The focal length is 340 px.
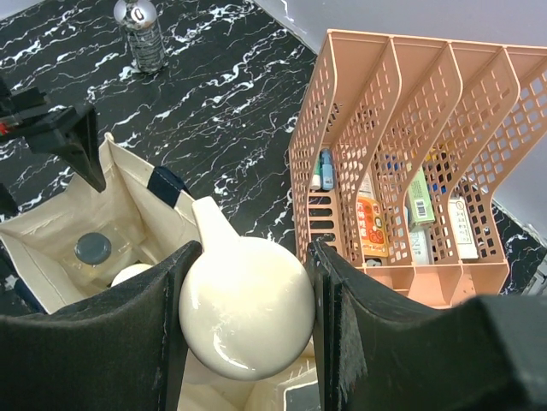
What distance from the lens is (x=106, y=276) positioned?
0.401 metres

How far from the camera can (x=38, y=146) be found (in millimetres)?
222

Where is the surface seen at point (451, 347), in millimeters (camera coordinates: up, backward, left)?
(-19, -46, -24)

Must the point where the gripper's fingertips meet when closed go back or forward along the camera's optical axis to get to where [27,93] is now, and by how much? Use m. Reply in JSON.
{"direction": "forward", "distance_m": 0.100}

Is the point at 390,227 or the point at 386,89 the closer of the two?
the point at 386,89

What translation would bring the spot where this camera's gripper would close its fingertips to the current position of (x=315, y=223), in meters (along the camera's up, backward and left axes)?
(-0.011, -0.459, -0.083)

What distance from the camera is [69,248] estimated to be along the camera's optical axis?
1.252ft

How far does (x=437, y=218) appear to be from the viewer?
1.910 feet

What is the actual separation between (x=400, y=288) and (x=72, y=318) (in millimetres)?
553

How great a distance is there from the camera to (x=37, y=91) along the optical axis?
0.853 feet

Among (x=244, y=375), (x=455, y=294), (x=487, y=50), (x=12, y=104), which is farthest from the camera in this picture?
(x=455, y=294)

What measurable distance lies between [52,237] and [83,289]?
72 millimetres

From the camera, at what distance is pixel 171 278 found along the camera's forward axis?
10.3cm

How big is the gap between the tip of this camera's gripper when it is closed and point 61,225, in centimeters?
29.1

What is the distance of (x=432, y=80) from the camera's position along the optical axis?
18.30 inches

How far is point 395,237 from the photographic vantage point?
571 mm

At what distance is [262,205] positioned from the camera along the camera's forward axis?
609 mm

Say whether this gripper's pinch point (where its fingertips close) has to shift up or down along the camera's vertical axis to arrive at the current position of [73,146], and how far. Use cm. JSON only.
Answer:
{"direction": "up", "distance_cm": 6.3}

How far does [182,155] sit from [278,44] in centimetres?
34.9

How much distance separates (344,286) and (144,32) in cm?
64.5

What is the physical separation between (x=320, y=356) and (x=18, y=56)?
0.819 metres

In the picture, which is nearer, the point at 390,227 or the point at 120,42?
the point at 390,227

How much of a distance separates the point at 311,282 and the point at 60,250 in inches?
13.93

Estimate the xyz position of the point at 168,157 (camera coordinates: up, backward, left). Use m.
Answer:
(0.093, -0.617, 0.194)

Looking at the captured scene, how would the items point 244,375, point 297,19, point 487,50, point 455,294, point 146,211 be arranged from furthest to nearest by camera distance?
1. point 297,19
2. point 455,294
3. point 487,50
4. point 146,211
5. point 244,375

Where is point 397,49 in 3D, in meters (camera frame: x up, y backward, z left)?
(0.207, -0.434, -0.160)

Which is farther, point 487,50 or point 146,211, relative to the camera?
point 487,50
